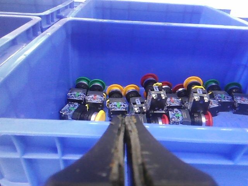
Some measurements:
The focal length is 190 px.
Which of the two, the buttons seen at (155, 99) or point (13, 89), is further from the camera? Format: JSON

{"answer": "buttons seen at (155, 99)"}

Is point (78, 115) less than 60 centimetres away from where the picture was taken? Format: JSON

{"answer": true}

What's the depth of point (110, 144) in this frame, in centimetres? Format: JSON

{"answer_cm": 8}

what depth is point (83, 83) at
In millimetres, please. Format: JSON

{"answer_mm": 426}

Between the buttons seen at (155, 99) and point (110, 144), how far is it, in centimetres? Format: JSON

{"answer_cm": 28}

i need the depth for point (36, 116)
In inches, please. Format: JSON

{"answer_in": 10}

